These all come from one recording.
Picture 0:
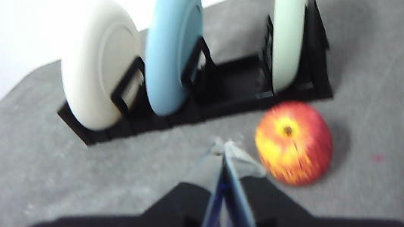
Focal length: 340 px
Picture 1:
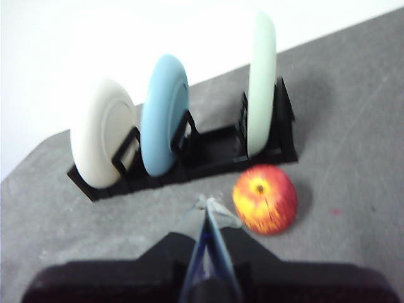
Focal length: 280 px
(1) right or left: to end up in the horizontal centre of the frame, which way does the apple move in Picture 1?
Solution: left
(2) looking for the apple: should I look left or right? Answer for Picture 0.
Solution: right
